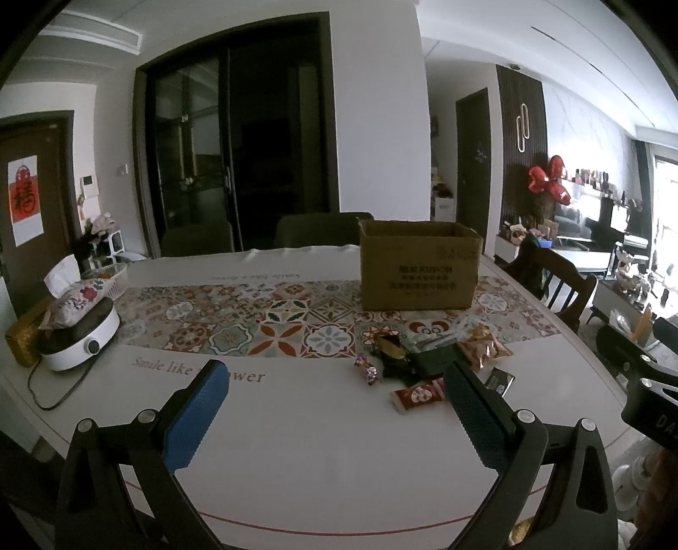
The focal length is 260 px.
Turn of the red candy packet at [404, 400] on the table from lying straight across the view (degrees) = 7
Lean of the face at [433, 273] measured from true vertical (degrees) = 2
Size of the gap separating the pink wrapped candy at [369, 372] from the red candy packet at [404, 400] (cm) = 3.4
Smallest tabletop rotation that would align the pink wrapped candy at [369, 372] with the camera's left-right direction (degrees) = 70
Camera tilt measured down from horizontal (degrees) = 23
